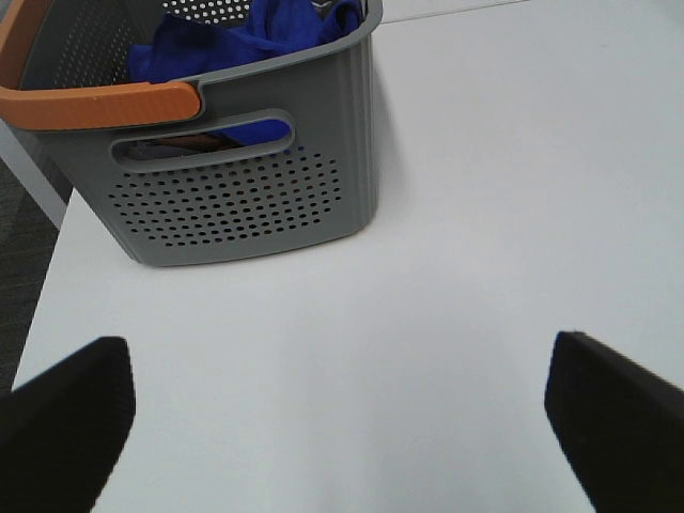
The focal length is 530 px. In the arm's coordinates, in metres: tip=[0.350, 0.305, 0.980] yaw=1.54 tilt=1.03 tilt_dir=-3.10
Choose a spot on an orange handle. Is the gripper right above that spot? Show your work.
Orange handle: pixel (126, 104)
Going straight down, the gripper lands: below the image
Gap right in the image ≈ -0.133 m
Gap up in the image ≈ 0.202 m
Image right, in the arm's axes = (cos(yaw), sin(yaw)) = (cos(1.54), sin(1.54)) = (0.031, 1.000)
Image up, in the arm's axes = (-sin(yaw), cos(yaw)) = (-1.000, 0.031)
Move = gap right × image right + gap up × image up = -0.133 × (0.031, 1.000) + 0.202 × (-1.000, 0.031) = (-0.206, -0.127) m
New position = tip + move = (0.350, 0.305) + (-0.206, -0.127) = (0.144, 0.178) m
Length of the move = √((-0.206)² + (-0.127)²) = 0.242 m
Lined up (within 0.02 m)? 0.242 ≥ 0.02, so no
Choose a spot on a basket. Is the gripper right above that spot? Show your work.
Basket: pixel (300, 189)
Going straight down, the gripper lands: below the image
Gap right in the image ≈ -0.046 m
Gap up in the image ≈ 0.224 m
Image right, in the arm's axes = (cos(yaw), sin(yaw)) = (cos(1.54), sin(1.54)) = (0.031, 1.000)
Image up, in the arm's axes = (-sin(yaw), cos(yaw)) = (-1.000, 0.031)
Move = gap right × image right + gap up × image up = -0.046 × (0.031, 1.000) + 0.224 × (-1.000, 0.031) = (-0.225, -0.039) m
New position = tip + move = (0.350, 0.305) + (-0.225, -0.039) = (0.125, 0.266) m
Length of the move = √((-0.225)² + (-0.039)²) = 0.228 m
Lined up (within 0.02 m)? 0.228 ≥ 0.02, so no
